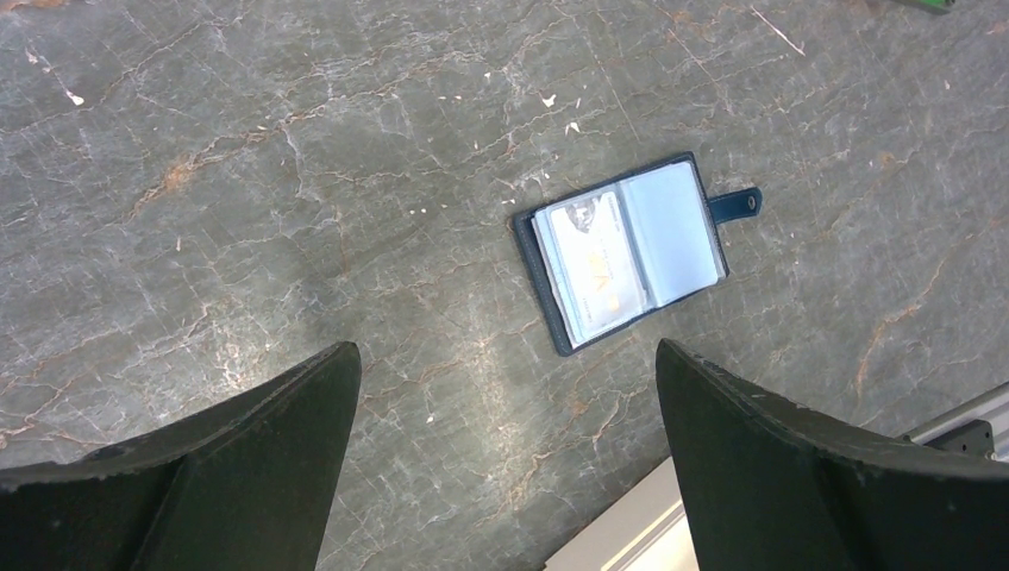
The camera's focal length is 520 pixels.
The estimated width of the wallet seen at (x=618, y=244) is 10.0cm.
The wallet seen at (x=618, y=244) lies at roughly 36.3cm from the camera.
